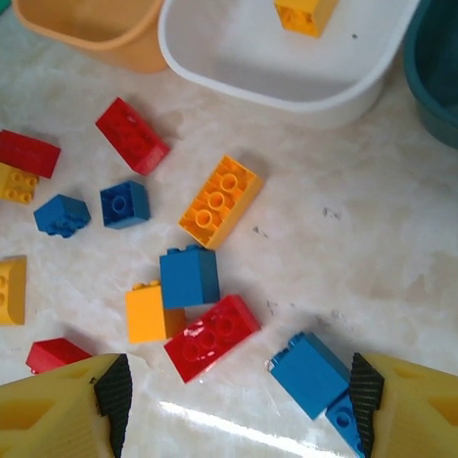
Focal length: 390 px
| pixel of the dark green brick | dark green brick not found |
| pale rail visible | no |
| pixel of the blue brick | (309, 372) |
